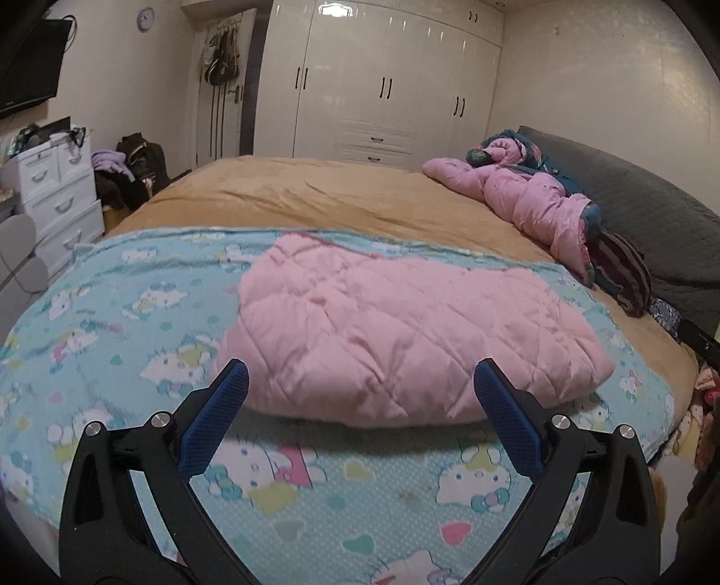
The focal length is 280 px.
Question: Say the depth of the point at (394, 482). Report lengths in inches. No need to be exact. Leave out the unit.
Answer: 9

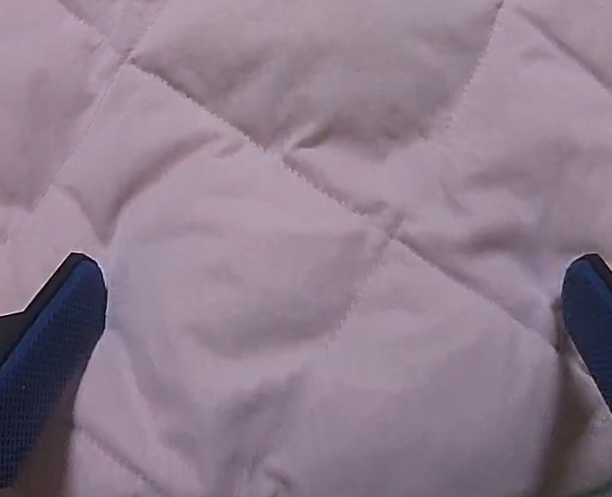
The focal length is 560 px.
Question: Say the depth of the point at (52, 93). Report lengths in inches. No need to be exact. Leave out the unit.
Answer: 5

